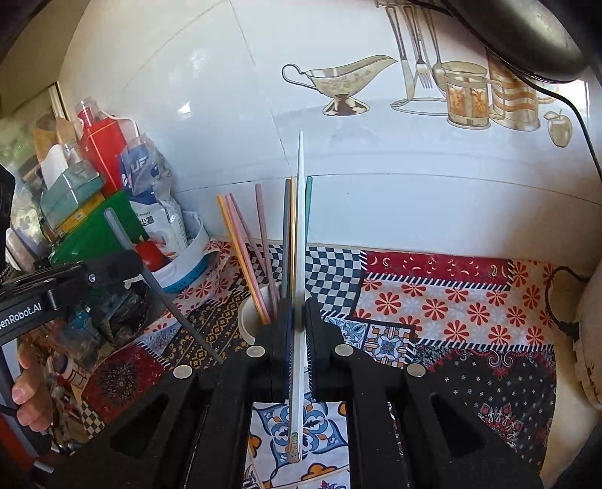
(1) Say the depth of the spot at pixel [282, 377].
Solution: Approximately 2.7 inches.
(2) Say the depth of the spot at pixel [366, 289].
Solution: Approximately 13.7 inches.
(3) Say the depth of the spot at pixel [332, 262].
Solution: Approximately 15.5 inches.
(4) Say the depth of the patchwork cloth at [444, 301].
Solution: Approximately 11.3 inches.
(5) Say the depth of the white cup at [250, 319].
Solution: Approximately 10.7 inches.
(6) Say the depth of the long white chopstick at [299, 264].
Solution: Approximately 5.2 inches.
